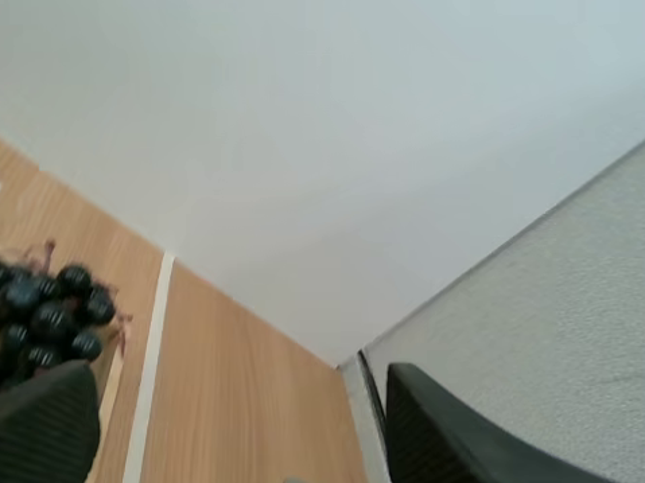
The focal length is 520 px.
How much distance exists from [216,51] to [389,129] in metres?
0.173

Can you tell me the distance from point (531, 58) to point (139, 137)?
35.4 centimetres

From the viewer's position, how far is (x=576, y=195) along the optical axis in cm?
54.7

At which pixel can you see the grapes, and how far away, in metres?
(35, 316), 0.270 metres

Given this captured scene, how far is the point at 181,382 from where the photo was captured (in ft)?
1.379

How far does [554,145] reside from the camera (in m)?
0.520

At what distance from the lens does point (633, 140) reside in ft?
1.725

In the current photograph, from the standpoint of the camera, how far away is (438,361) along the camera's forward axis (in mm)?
567

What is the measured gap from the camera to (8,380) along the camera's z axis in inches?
10.49

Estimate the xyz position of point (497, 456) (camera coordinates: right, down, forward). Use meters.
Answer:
(0.025, 0.030, 0.074)

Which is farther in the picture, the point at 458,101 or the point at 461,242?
the point at 461,242

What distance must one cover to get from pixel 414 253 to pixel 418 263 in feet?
0.047

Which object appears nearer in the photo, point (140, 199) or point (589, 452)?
point (589, 452)

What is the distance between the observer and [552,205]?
559 mm

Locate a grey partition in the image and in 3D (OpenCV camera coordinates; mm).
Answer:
(581, 303), at (235, 56, 482)

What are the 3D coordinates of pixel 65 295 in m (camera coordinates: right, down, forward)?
(-0.159, 0.033, 0.314)

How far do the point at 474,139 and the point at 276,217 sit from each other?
0.207 m

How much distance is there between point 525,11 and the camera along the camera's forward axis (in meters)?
0.438

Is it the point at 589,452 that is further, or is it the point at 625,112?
the point at 625,112
